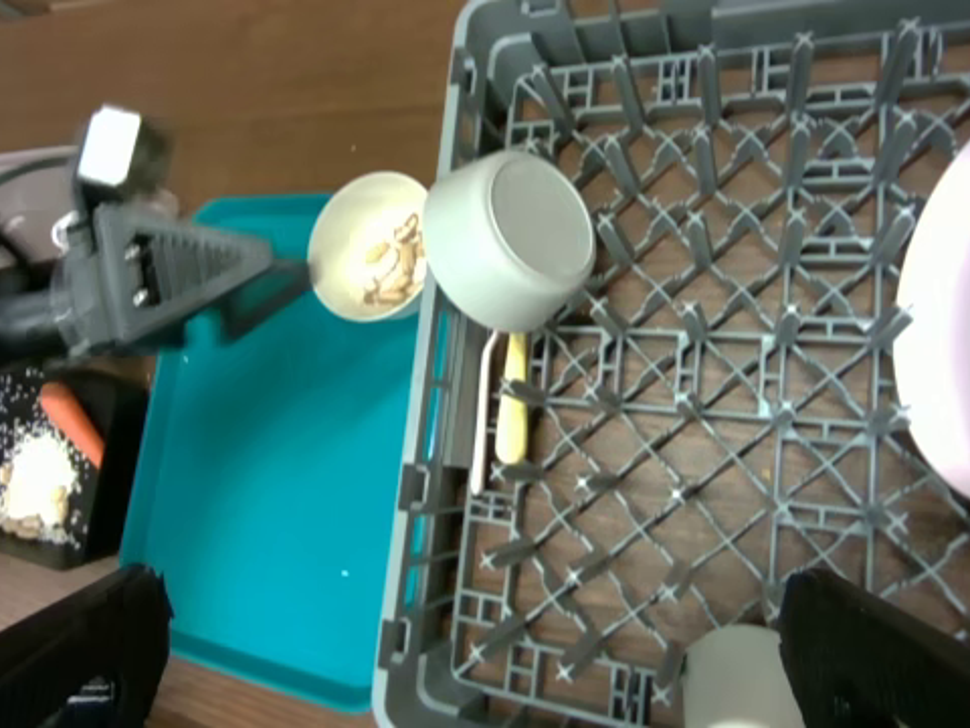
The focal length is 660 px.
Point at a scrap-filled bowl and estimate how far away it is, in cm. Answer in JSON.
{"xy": [364, 243], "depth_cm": 55.2}
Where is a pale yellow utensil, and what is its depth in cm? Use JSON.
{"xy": [512, 411], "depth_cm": 45.0}
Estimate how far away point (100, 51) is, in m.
0.769
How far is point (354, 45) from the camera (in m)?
0.619
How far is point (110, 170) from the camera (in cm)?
34.2
